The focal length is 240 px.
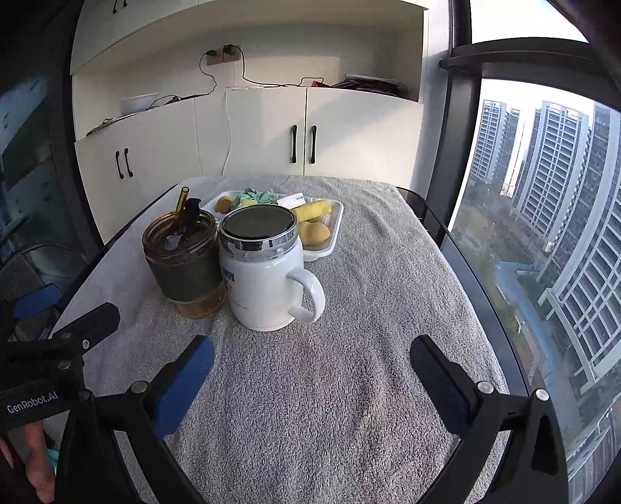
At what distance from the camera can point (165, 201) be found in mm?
546

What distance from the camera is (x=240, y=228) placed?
0.204 meters

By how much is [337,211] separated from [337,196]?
0.453ft

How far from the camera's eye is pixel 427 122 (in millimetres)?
614

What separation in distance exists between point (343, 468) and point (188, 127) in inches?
37.33

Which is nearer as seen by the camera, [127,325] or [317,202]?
[127,325]

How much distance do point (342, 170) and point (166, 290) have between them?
2.259 feet

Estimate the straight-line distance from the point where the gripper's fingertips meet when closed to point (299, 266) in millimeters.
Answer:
109

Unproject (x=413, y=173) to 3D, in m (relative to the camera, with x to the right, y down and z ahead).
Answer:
(0.361, -0.340, 0.739)

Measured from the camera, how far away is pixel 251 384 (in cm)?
21.1

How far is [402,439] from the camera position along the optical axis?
0.167 meters

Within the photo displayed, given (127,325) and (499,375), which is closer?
(499,375)

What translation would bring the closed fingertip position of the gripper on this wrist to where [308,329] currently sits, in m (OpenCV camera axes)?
(-0.005, 0.033, 0.137)

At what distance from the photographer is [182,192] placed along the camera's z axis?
190 mm

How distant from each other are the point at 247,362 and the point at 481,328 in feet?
1.023

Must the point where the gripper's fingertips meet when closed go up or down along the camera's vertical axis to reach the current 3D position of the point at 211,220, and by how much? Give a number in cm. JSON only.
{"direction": "up", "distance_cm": 8.9}

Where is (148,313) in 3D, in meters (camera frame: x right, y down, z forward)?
(-0.220, 0.061, 0.263)

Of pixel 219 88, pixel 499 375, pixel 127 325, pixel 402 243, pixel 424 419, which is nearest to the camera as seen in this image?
pixel 424 419

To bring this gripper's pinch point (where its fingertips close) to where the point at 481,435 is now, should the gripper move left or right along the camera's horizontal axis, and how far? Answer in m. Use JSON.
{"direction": "right", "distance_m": 0.047}

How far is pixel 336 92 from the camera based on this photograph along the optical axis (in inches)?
22.94

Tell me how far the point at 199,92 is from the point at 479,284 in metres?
1.352

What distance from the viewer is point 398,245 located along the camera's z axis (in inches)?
16.05

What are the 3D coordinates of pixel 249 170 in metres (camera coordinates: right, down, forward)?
(-0.216, -0.344, 0.758)

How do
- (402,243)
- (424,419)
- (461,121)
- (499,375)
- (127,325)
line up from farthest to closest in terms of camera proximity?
(461,121)
(402,243)
(127,325)
(499,375)
(424,419)

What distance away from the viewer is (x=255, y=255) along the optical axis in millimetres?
201

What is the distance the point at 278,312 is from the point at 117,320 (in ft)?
0.523

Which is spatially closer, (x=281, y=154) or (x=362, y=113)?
(x=362, y=113)
